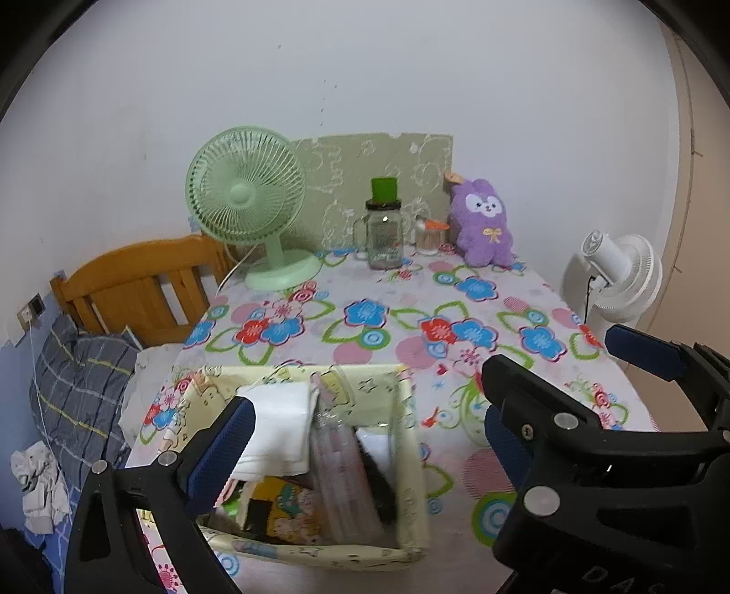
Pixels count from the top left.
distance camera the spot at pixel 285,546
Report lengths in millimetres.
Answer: 116 mm
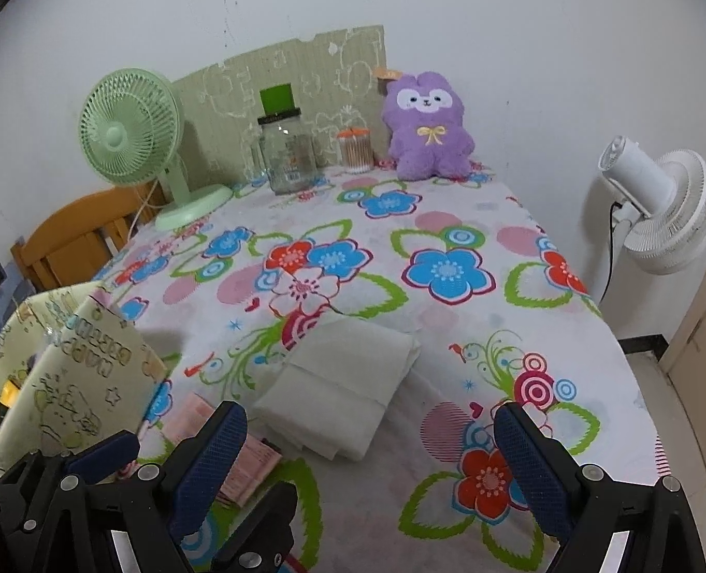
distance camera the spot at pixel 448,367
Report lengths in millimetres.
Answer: 192 mm
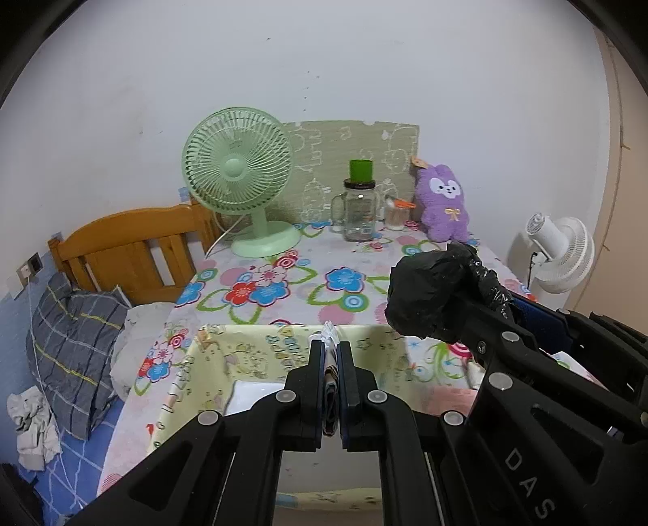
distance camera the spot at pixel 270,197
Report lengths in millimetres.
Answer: 461 mm
